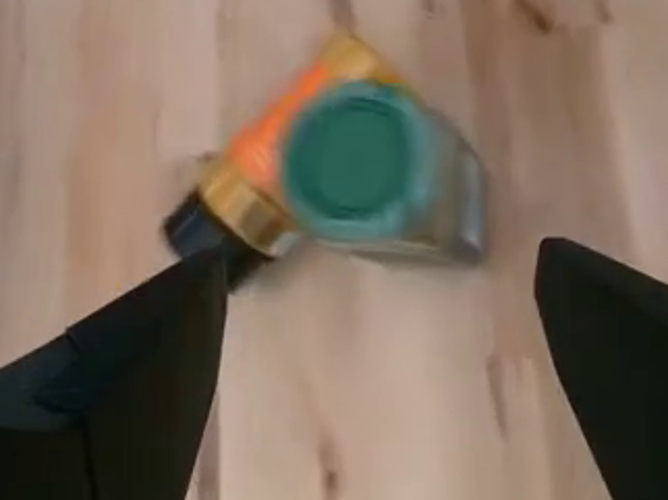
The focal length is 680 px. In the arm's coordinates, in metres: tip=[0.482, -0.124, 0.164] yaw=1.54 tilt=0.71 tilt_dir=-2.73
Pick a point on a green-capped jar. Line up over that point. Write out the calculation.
Green-capped jar: at (368, 169)
Spot straight below the gripper: (494, 326)
Gap right in the picture ≈ -0.018 m
Gap up in the picture ≈ 0.035 m
Picture right, in the arm's axes = (cos(yaw), sin(yaw)) = (cos(1.54), sin(1.54)) = (0.031, 1.000)
Picture up, in the arm's axes = (-sin(yaw), cos(yaw)) = (-1.000, 0.031)
Move = gap right · picture right + gap up · picture up = -0.018 · (0.031, 1.000) + 0.035 · (-1.000, 0.031) = (-0.036, -0.017) m
Goal = tip + move = (0.482, -0.124) + (-0.036, -0.017) = (0.446, -0.141) m
Distance to move = √((-0.036)² + (-0.017)²) = 0.040 m
Lined up already (within 0.02 m)? 0.040 ≥ 0.02, so no
